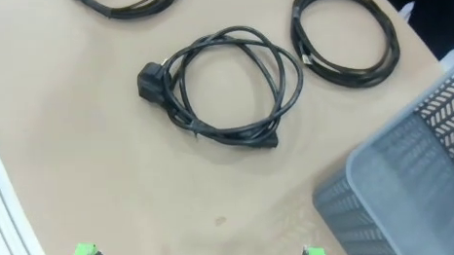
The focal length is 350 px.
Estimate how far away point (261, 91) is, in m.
0.42
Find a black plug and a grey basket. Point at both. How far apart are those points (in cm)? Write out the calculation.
Black plug: at (151, 75), depth: about 38.0 cm
Grey basket: at (433, 204), depth: about 40.4 cm
Difference in the image plane: about 38.1 cm
Depth difference = 40.4 - 38.0 = 2.4 cm
Straight-line distance = sqrt(difference in the image plane^2 + depth difference^2) = sqrt(38.1^2 + 2.4^2) = 38.2 cm
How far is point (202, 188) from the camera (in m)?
0.39
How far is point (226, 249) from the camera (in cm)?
37.4
